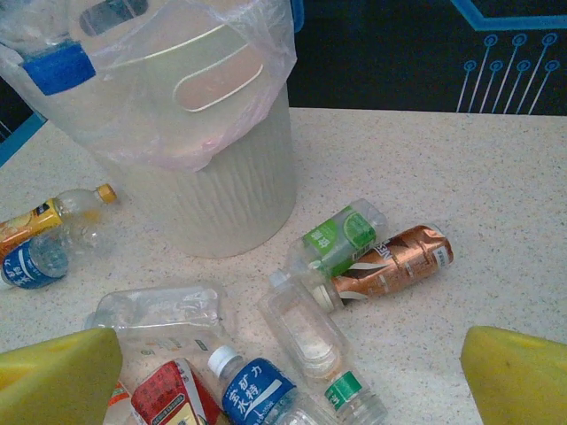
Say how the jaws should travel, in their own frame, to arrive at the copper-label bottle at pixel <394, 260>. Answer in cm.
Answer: right: 11.9, down: 14.2, forward: 25.5
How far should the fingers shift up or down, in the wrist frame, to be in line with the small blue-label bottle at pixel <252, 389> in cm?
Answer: down: 21.2
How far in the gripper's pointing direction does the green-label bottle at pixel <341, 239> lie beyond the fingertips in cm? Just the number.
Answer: 29.0
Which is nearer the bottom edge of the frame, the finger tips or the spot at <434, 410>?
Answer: The spot at <434, 410>
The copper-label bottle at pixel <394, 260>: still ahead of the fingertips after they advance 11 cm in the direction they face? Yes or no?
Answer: Yes
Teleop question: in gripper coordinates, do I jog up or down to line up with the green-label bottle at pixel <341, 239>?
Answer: down
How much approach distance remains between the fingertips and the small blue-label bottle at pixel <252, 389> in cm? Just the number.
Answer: 14.7
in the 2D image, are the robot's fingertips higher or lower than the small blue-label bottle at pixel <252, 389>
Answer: Higher
